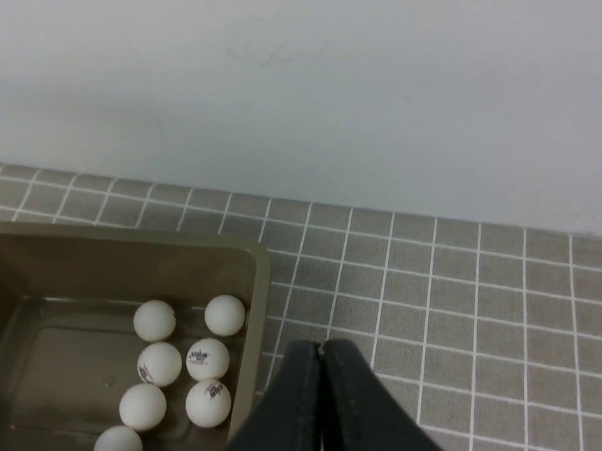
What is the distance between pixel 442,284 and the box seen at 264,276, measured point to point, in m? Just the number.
0.216

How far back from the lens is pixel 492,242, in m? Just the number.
0.633

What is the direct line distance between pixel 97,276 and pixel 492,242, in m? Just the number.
0.421

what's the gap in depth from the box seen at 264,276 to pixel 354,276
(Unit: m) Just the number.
0.123

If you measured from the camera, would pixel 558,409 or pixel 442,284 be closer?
pixel 558,409

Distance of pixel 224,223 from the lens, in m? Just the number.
0.663

